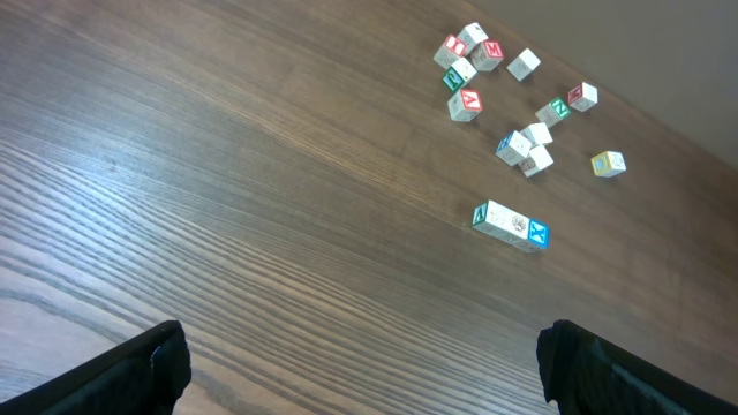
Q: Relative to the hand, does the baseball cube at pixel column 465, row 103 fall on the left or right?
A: right
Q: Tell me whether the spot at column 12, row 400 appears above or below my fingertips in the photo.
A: below
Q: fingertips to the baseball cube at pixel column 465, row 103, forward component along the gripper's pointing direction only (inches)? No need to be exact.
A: 17
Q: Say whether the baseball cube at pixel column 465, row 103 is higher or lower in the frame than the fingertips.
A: higher
